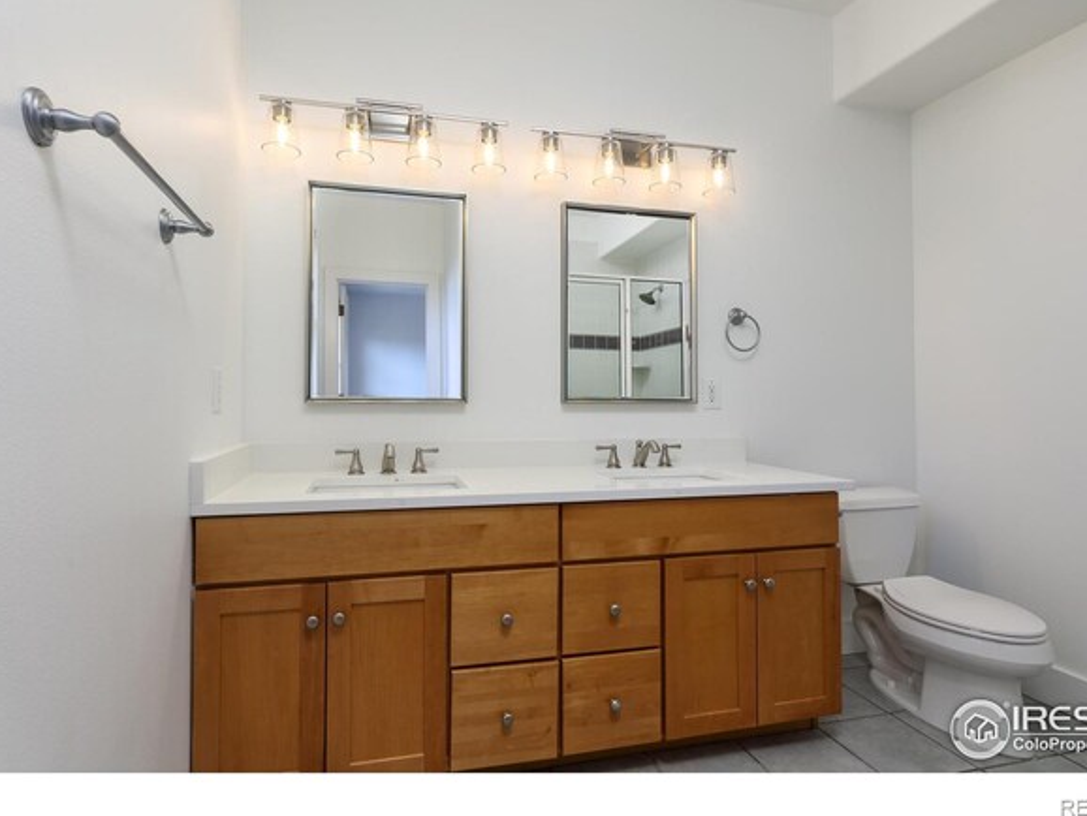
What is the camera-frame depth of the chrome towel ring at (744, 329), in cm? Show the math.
Edges: (740, 307), (740, 354)
Physical span across the line of sight ≈ 18.4 cm
Apparent span = 354 - 307 = 47 px
Focal length ≈ 620 px
Distance from the camera = focal length × physical span / apparent span = 620 × 18.4 / 47 = 242.7 cm
